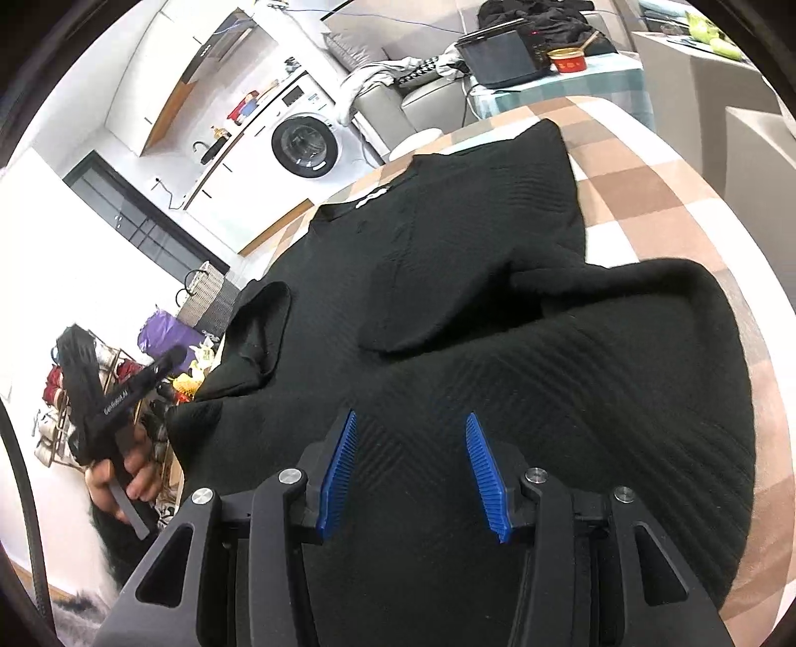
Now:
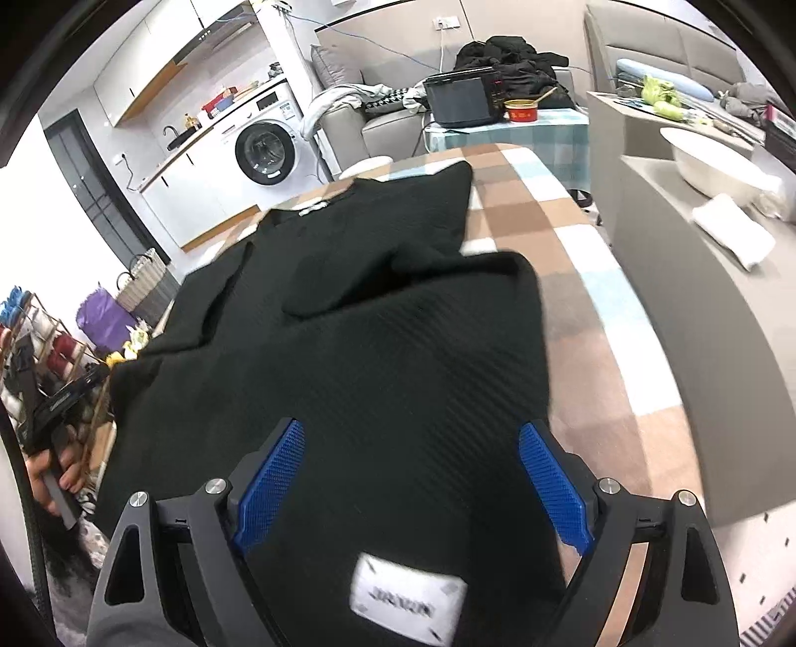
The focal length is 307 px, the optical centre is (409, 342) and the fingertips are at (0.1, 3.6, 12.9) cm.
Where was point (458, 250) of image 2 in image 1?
[585, 243]
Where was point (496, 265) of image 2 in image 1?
[669, 283]
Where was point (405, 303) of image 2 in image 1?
[543, 347]
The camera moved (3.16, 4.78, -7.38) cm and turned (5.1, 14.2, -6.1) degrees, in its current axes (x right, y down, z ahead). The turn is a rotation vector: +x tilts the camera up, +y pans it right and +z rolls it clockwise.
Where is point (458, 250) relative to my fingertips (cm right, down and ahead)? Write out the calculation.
Match in image 1: (585, 243)
Lens distortion: too large to triangulate
Depth ≈ 27.5 cm
Right of the camera ≈ 4.5 cm
Down from the camera ≈ -8.5 cm
From the fingertips = (right, down, depth) − fingertips = (4.5, -8.5, 27.5) − (0.1, 3.6, 12.9) = (4.4, -12.1, 14.6) cm
Between the fingers? no
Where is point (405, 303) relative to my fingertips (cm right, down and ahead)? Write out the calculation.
Match in image 1: (543, 347)
Lens distortion: small
Corrected for the turn = (543, 347) rotated by (-5.1, -14.2, 6.1) degrees = (458, 383)
Shift in y = 383 − 303 = 80 px
Pixels from centre = 383 − 342 = 41 px
Depth = (focal length × move down − pixels from centre × move ahead) ÷ shift = (307 × 4.78 − 41 × (-7.38)) ÷ 80 = (1467.46 − (-302.58)) ÷ 80 = 1770.04 ÷ 80 = 22.1 cm
Right of the camera = (x − centre x) × depth ÷ focal length = (405 − 409) × 22.1 ÷ 307 = -0.3 cm
Down from the camera = (y − centre y) × depth ÷ focal length = (303 − 342) × 22.1 ÷ 307 = -2.8 cm
From the fingertips = (right, down, depth) − fingertips = (-0.3, -2.8, 22.1) − (0.1, 3.6, 12.9) = (-0.4, -6.4, 9.2) cm
Between the fingers? no
